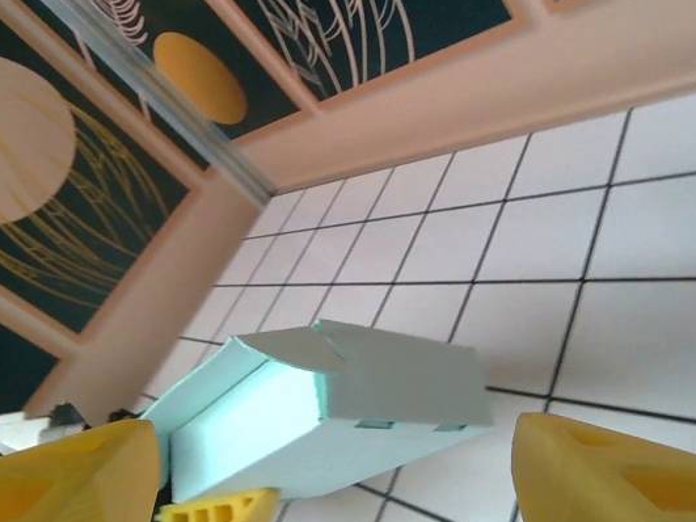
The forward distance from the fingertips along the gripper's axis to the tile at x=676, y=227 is 28 cm.
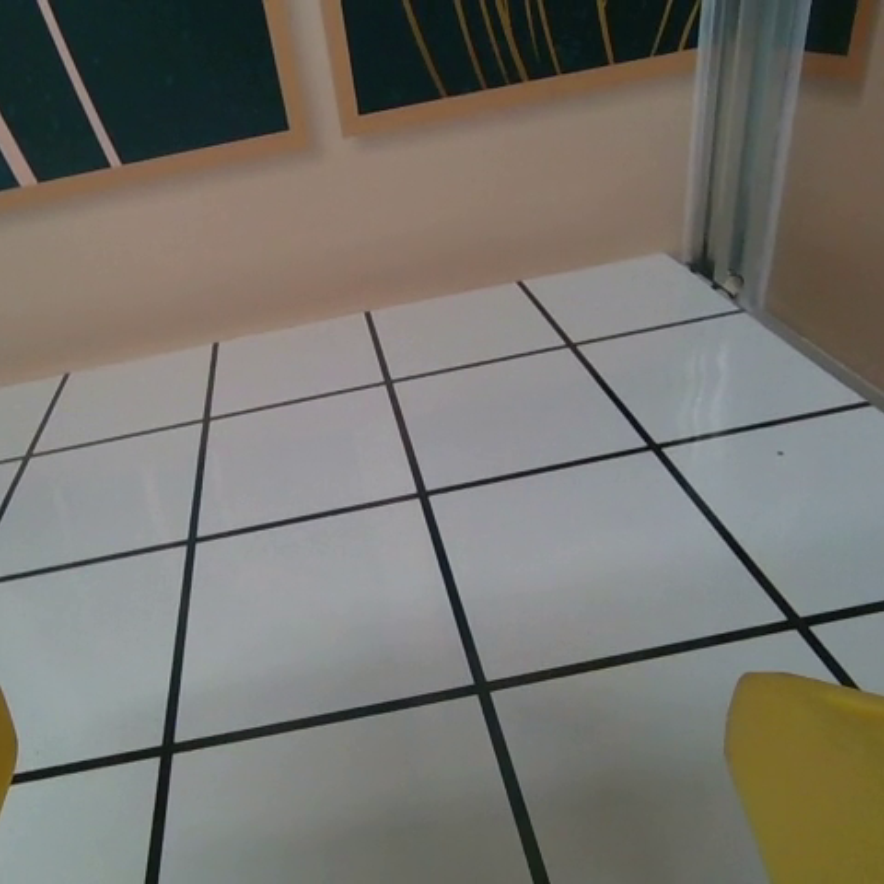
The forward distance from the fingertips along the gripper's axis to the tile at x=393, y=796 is 7 cm.
